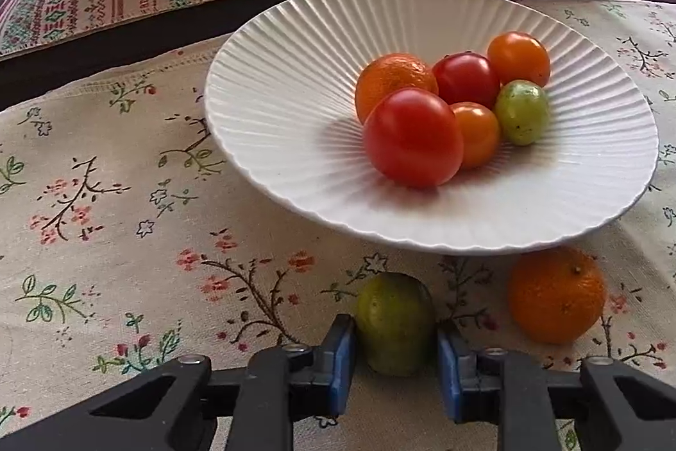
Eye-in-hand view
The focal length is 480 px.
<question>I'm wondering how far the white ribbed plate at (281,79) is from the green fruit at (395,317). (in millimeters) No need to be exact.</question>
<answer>138</answer>
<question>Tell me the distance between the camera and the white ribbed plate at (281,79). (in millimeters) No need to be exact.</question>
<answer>224</answer>
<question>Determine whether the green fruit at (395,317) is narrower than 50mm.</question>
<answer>yep</answer>
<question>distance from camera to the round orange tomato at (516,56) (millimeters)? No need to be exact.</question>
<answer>231</answer>
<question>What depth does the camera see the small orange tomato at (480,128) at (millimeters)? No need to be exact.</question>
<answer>207</answer>
